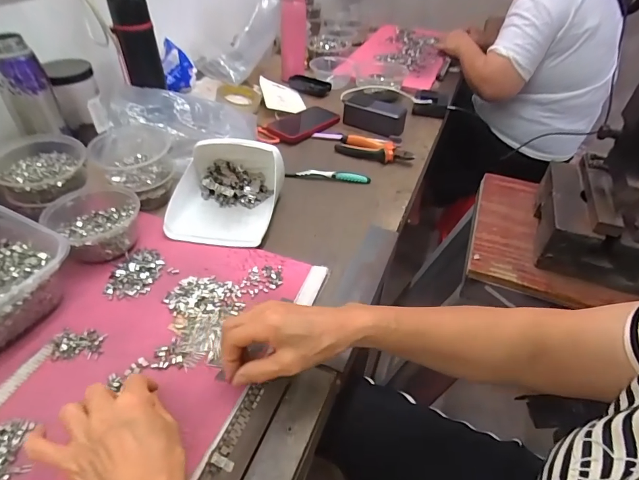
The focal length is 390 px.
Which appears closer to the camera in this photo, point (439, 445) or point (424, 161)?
point (439, 445)

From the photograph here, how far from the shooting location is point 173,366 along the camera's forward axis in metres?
0.407

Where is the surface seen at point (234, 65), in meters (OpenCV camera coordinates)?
(-0.195, -0.401, 0.892)

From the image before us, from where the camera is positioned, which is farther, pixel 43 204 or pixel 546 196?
pixel 546 196

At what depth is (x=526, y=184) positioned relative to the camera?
762mm

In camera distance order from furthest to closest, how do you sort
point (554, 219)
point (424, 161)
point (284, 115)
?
point (284, 115) → point (424, 161) → point (554, 219)

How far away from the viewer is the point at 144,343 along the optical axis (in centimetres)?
43.0

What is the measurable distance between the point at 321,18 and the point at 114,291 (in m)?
1.256

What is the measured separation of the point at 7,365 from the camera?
40.5cm

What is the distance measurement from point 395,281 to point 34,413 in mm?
1180

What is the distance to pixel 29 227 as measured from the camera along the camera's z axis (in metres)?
0.456

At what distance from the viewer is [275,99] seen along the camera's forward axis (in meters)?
0.910

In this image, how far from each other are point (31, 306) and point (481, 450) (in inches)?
22.40

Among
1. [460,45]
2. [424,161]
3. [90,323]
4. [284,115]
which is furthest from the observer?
[460,45]

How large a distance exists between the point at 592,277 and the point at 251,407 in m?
0.515

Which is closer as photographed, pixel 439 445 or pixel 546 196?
pixel 439 445

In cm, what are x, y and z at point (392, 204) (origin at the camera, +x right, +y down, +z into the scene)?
(12.1, -5.8, 64.2)

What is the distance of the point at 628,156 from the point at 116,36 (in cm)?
83.0

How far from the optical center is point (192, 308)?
0.459 m

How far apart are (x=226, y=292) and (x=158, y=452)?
0.705ft

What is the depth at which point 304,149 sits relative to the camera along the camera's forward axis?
77.5cm

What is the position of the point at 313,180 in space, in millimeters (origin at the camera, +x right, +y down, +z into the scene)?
(-11, -105, 690)

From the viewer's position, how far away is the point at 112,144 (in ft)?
2.050
